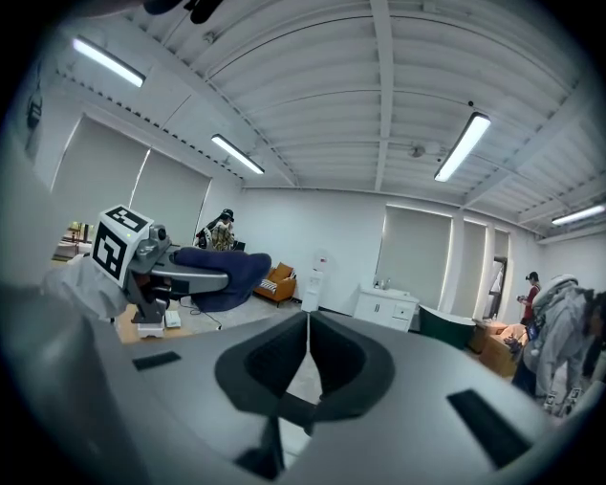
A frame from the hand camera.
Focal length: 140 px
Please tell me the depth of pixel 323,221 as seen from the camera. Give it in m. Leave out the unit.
3.091

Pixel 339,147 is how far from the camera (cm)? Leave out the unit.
193.8

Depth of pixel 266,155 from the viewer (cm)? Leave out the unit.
230.6

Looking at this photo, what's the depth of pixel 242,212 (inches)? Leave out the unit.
157.0

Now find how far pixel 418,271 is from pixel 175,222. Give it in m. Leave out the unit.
5.427

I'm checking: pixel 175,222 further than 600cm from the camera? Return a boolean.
False

